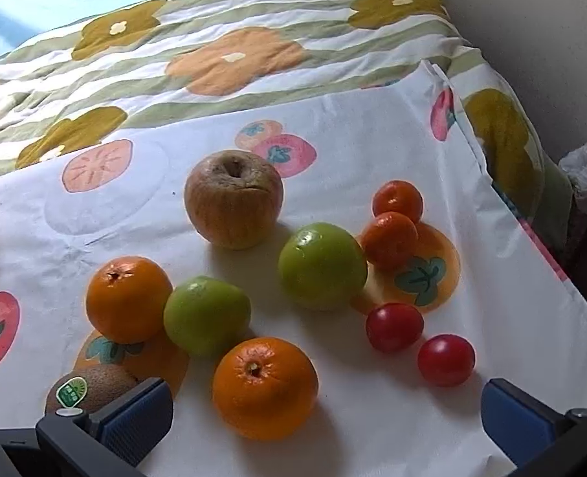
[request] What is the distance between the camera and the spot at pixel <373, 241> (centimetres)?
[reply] Around 31.5 centimetres.
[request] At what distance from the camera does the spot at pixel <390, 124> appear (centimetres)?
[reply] Around 44.2 centimetres.
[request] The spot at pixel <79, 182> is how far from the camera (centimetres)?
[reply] Around 45.1 centimetres.
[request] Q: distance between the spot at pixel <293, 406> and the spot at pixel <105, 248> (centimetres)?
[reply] Around 22.7 centimetres.
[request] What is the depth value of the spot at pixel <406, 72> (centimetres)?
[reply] Around 82.4 centimetres.
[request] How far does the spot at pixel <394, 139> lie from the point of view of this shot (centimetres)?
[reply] Around 42.8 centimetres.
